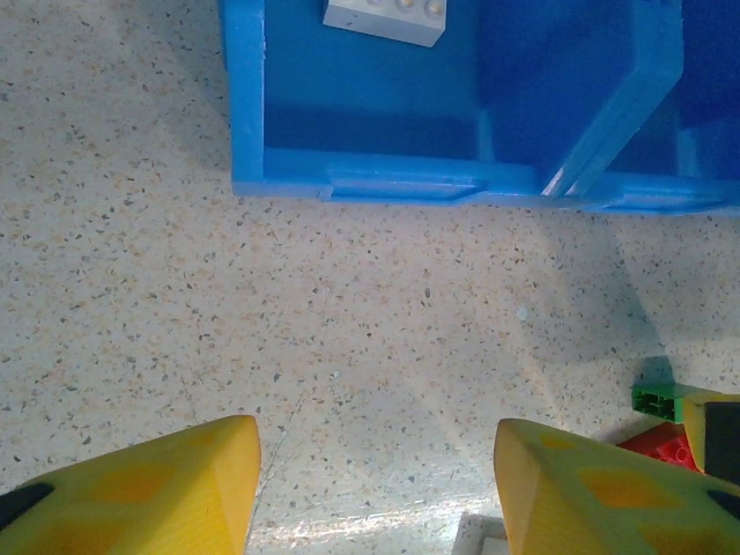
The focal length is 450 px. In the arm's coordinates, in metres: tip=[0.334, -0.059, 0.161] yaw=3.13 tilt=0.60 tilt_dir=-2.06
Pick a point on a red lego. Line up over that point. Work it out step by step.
Red lego: pixel (664, 442)
Going straight down, the gripper lands at: (292, 357)
Error right in the picture ~ 0.230 m
Error up in the picture ~ -0.059 m
Picture right, in the arm's axes = (cos(yaw), sin(yaw)) = (cos(3.13), sin(3.13)) = (-1.000, 0.012)
Picture up, in the arm's axes = (-sin(yaw), cos(yaw)) = (-0.012, -1.000)
Move = error right * picture right + error up * picture up = 0.230 * (-1.000, 0.012) + (-0.059) * (-0.012, -1.000) = (-0.229, 0.062) m
New position = tip + move = (0.334, -0.059) + (-0.229, 0.062) = (0.105, 0.003) m
Length of the move = sqrt((-0.229)**2 + 0.062**2) = 0.237 m
Lined up before moving (within 0.02 m)? 0.237 >= 0.02, so no
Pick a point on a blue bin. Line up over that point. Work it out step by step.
Blue bin: pixel (586, 104)
Going straight down, the gripper lands at: (292, 357)
Error right in the picture ~ 0.112 m
Error up in the picture ~ 0.111 m
Picture right, in the arm's axes = (cos(yaw), sin(yaw)) = (cos(3.13), sin(3.13)) = (-1.000, 0.012)
Picture up, in the arm's axes = (-sin(yaw), cos(yaw)) = (-0.012, -1.000)
Move = error right * picture right + error up * picture up = 0.112 * (-1.000, 0.012) + 0.111 * (-0.012, -1.000) = (-0.113, -0.110) m
New position = tip + move = (0.334, -0.059) + (-0.113, -0.110) = (0.221, -0.169) m
Length of the move = sqrt((-0.113)**2 + (-0.110)**2) = 0.158 m
Lined up before moving (within 0.02 m)? 0.158 >= 0.02, so no
